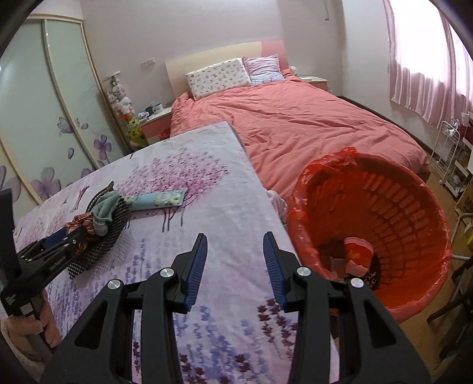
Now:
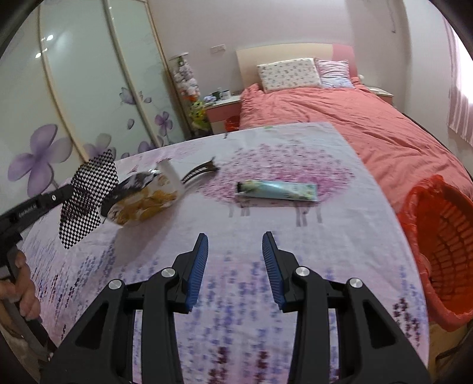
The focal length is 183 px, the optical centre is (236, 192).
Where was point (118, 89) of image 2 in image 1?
[56, 120]
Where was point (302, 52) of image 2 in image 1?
[231, 53]
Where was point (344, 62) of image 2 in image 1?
[274, 56]
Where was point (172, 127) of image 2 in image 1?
[111, 149]
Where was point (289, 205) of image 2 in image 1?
[159, 213]
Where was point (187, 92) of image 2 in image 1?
[122, 111]
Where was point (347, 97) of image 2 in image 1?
[276, 90]
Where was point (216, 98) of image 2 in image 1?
[149, 113]
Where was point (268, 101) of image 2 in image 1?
[197, 108]
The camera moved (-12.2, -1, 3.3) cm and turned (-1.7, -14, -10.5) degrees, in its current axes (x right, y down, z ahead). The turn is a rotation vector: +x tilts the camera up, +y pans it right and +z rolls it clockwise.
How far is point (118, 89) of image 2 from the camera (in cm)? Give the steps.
In image 1: (56, 120)
Lens distortion: too large to triangulate
Depth by eye ≈ 106.0 cm
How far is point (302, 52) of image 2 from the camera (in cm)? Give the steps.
In image 1: (231, 53)
Lens distortion: too large to triangulate
Depth by eye ≈ 148.7 cm
